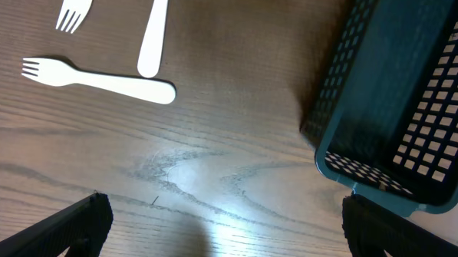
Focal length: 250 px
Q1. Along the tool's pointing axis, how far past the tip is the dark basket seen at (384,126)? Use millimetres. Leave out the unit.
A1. 178

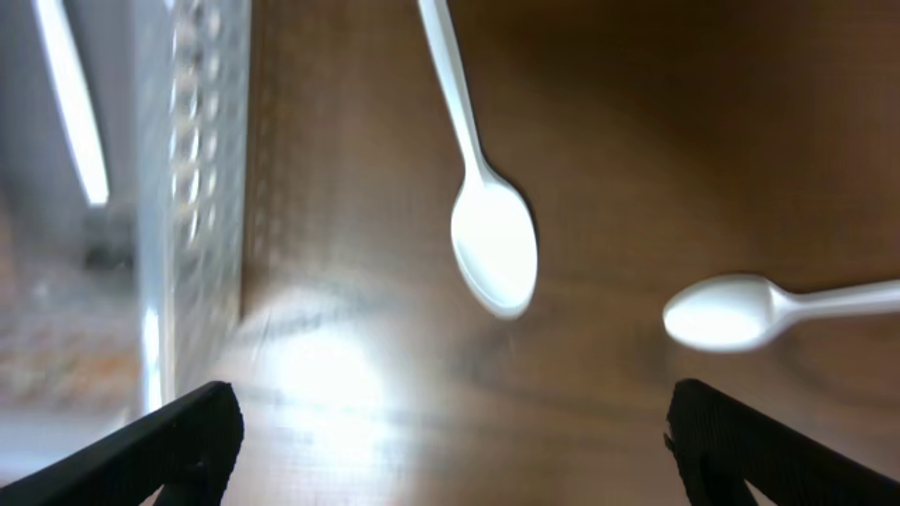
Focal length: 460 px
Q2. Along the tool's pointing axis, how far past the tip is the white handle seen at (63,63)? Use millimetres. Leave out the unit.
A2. 131

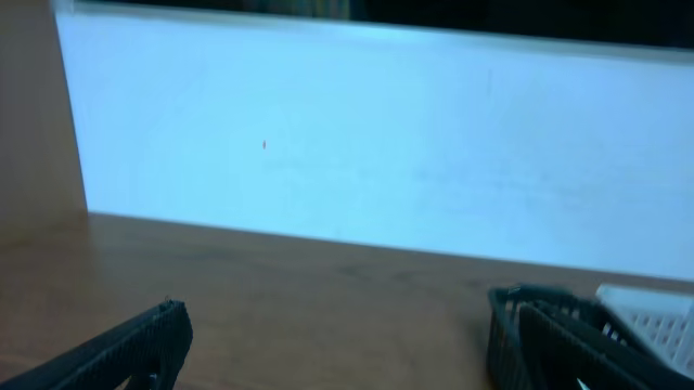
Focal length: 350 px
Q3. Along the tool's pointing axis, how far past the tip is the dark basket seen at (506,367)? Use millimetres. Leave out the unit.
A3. 157

